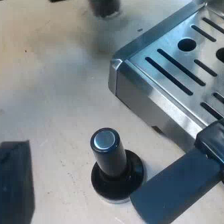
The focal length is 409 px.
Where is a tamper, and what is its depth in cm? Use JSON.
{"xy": [109, 159], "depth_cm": 34.0}
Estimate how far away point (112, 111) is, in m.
0.440
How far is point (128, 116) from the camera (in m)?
0.433
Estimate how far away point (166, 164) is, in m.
0.391
